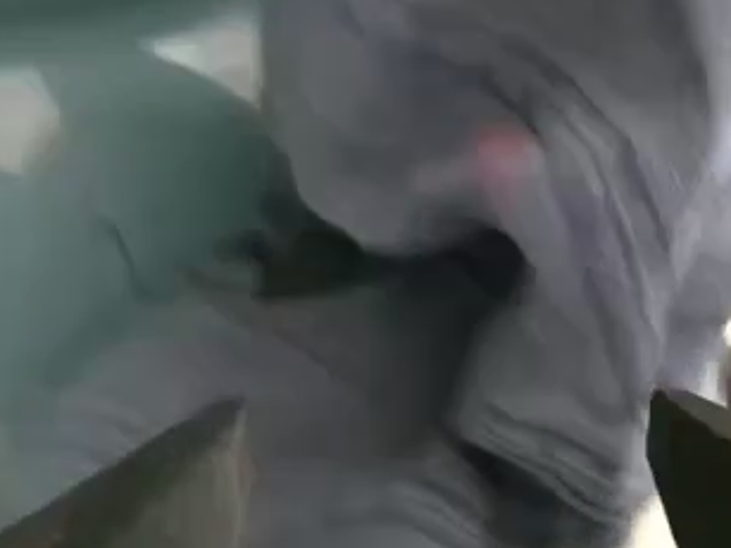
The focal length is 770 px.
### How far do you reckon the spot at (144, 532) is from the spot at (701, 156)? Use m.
0.107

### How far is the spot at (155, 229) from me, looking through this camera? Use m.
0.256

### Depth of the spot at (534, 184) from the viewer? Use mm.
138

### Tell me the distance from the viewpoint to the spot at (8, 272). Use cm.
23.5

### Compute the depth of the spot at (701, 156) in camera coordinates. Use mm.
131

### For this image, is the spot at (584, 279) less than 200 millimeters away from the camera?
Yes.

